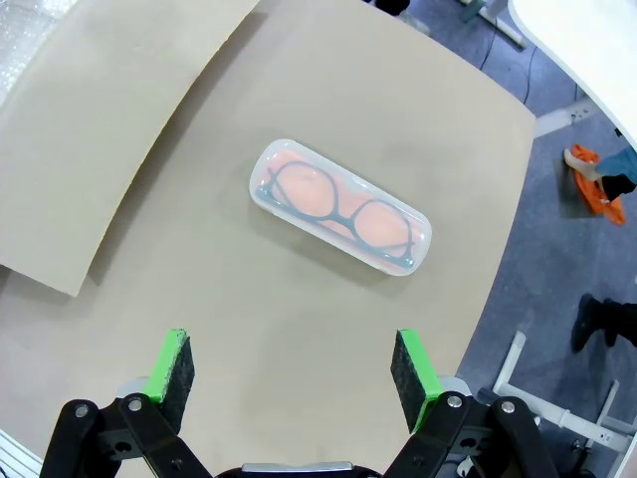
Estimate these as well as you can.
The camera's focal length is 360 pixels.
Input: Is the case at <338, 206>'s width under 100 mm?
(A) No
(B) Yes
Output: B
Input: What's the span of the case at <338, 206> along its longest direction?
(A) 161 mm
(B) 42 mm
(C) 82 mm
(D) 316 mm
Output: A
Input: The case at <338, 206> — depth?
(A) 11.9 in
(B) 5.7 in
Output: A
